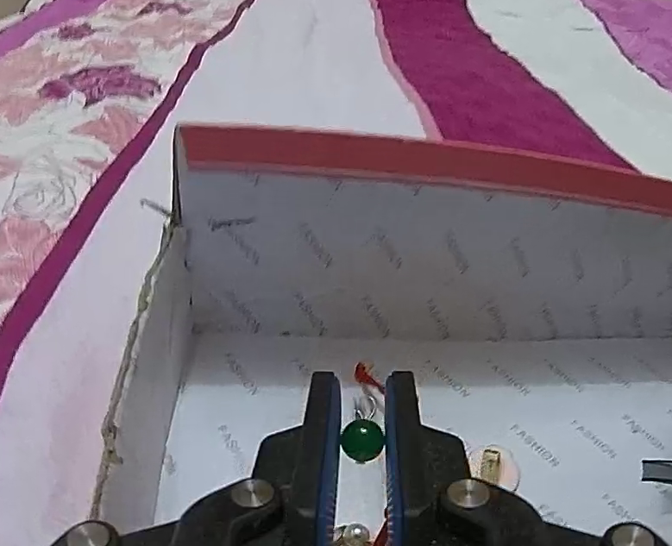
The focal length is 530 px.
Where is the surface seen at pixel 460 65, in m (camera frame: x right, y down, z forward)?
(0.141, -0.237, 0.564)

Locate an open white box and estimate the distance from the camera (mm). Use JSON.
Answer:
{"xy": [455, 264], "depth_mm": 195}

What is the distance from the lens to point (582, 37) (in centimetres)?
80.3

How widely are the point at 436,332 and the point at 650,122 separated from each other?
0.46 metres

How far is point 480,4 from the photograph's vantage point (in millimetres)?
868

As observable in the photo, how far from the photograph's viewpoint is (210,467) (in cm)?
15.8

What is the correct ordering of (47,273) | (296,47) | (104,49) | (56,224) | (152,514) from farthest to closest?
(296,47) → (104,49) → (56,224) → (47,273) → (152,514)

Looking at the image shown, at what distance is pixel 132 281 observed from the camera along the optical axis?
0.22 meters

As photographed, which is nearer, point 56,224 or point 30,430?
point 30,430

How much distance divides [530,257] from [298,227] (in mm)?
89

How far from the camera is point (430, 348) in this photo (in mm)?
214

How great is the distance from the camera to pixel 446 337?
21.8cm

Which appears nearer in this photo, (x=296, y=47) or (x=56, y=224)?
(x=56, y=224)

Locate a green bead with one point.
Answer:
(364, 441)

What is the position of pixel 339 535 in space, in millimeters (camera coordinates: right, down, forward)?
(0, 76, 140)

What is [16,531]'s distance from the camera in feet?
0.42

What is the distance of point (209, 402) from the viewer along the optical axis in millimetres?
180

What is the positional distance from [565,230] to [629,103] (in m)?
0.50

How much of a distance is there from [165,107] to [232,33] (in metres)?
0.26
